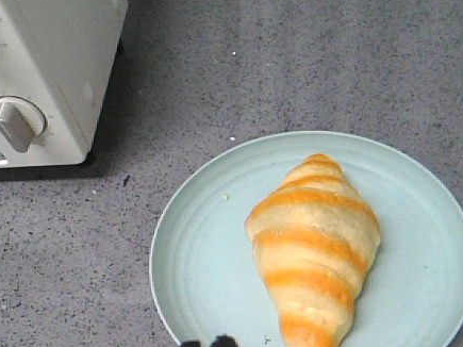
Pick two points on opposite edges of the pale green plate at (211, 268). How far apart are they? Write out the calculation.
Actual size ~ 19.8 cm
Edge pixels: (181, 185), (452, 341)
Size in pixels = sqrt((452 - 181)**2 + (341 - 185)**2) = 313 px
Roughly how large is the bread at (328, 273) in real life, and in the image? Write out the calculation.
Actual size ~ 11.3 cm
Edge pixels: (290, 171), (350, 331)
Size in pixels = sqrt((350 - 290)**2 + (331 - 171)**2) = 171 px
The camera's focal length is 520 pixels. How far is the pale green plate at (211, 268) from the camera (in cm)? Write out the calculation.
Distance = focal length * actual size / size in pixels = 520 * 19.8 / 313 = 32.9 cm
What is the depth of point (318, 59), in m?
0.466
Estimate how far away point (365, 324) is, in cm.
31.7
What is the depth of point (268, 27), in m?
0.505
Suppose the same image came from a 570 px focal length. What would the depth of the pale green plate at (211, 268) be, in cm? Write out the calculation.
Distance = focal length * actual size / size in pixels = 570 * 19.8 / 313 = 36.1 cm
